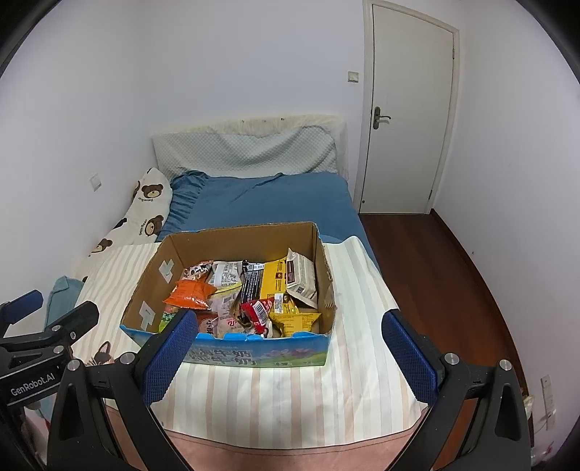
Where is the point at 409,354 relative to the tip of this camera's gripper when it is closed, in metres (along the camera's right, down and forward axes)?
(0.050, 0.010, -0.052)

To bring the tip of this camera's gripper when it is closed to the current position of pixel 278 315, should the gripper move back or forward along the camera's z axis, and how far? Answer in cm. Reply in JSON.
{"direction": "forward", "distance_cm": 21.6}

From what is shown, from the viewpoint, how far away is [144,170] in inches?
52.33

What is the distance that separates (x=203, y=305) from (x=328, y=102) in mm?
1528

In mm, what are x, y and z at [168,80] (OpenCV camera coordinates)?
(-856, -1171, 1104)

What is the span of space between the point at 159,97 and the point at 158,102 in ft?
0.12

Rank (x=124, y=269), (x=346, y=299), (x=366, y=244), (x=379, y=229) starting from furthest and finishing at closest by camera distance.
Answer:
(x=379, y=229)
(x=366, y=244)
(x=124, y=269)
(x=346, y=299)

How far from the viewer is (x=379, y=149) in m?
1.55

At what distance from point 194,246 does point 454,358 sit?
0.47 m

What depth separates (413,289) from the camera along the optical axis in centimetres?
131.1

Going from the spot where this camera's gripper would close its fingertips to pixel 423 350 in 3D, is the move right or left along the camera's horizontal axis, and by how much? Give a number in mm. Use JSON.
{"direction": "right", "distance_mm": 53}

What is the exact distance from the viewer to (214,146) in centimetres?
144.5

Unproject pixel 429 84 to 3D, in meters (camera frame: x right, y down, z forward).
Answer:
(1.084, -1.225, 1.132)

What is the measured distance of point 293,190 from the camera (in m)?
1.38

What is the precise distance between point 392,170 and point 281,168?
0.93m

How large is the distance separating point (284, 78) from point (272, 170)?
26.83 inches

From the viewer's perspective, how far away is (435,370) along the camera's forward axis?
0.06m

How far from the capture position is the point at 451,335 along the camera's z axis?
1018mm

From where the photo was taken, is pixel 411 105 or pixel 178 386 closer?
pixel 178 386

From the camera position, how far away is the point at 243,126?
1389mm

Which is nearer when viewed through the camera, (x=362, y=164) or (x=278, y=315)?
(x=278, y=315)

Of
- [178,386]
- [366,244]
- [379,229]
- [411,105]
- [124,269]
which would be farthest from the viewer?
[379,229]

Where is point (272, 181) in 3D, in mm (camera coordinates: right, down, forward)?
(-111, -426, 1477)

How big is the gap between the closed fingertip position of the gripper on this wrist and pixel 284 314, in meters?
0.23

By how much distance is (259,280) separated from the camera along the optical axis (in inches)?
16.21

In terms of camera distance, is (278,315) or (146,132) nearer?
(278,315)

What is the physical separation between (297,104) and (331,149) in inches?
15.99
